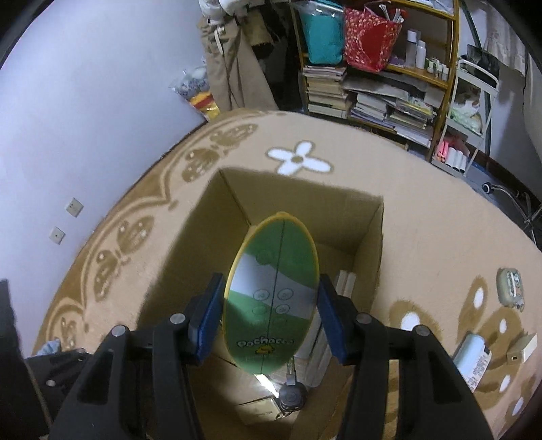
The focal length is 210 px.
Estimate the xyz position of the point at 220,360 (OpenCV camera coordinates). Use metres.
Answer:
(-0.056, 0.153, 0.194)

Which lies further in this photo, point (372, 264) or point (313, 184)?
point (313, 184)

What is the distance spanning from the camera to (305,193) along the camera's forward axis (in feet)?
0.551

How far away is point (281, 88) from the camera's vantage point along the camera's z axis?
3.270 feet

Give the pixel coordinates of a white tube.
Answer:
(474, 355)

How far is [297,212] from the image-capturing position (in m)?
0.199

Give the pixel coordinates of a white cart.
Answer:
(467, 112)

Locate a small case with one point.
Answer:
(510,288)

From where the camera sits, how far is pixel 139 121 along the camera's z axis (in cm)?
85.8

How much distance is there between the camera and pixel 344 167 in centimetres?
30.2

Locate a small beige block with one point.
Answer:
[523,347]

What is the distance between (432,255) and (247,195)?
240 mm

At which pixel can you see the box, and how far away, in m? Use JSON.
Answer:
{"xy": [298, 200], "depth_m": 0.180}

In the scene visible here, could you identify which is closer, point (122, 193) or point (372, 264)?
point (372, 264)

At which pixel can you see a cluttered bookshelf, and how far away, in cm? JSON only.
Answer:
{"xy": [373, 85], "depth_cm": 70.5}

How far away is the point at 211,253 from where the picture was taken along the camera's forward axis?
0.199m

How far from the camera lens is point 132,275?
0.277m

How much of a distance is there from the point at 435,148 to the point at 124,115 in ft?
5.036

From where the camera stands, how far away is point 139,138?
91.6 centimetres

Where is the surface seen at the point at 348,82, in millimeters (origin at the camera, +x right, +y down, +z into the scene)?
(363, -663, 753)

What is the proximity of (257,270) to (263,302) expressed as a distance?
1.9cm

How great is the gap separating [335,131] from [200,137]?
31.3cm

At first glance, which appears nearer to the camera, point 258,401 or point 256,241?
point 256,241
